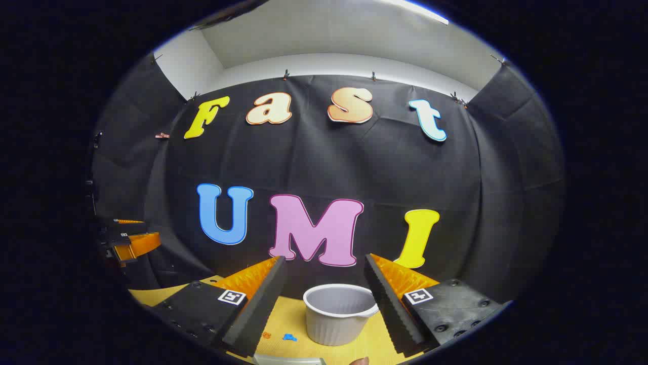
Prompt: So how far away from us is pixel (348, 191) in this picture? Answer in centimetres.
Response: Around 62.1cm.

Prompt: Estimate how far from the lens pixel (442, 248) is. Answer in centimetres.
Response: Around 53.0cm.

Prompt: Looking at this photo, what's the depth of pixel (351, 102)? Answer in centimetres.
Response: Around 70.8cm.

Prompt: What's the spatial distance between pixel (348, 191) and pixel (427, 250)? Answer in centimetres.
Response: Around 45.6cm.

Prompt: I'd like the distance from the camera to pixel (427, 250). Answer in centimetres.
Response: Around 54.0cm.

